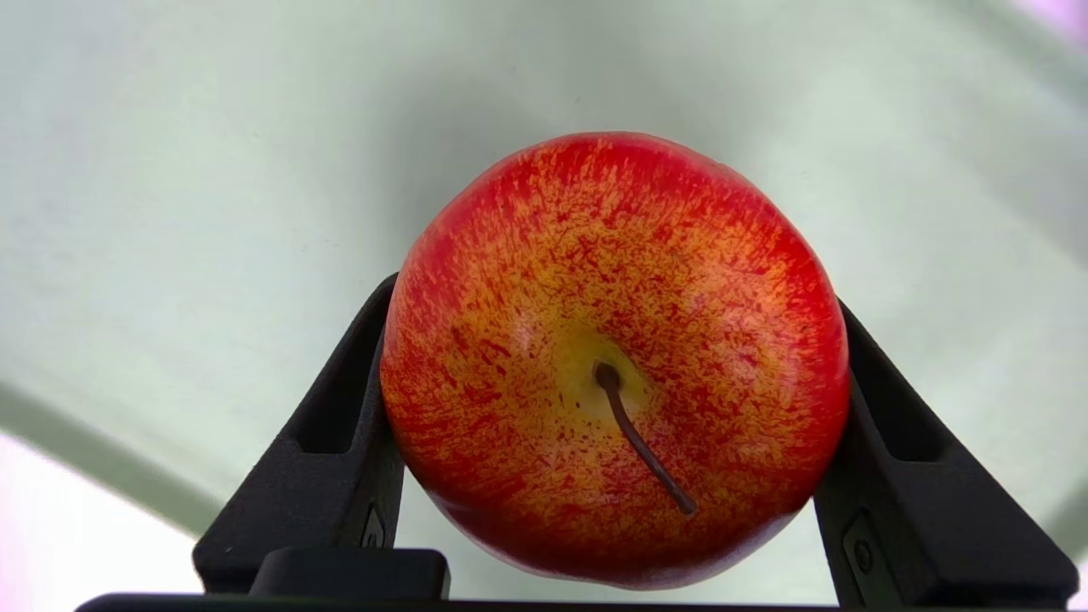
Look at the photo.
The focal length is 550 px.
What's the z-distance of the apple at (617, 385) from the camera?
(A) 35 mm (B) 75 mm (C) 16 mm (D) 162 mm
Answer: (B)
Before I do anything, I need to know how wide the apple at (617, 385) is.
(A) 132 mm (B) 535 mm (C) 65 mm (D) 265 mm
Answer: (C)
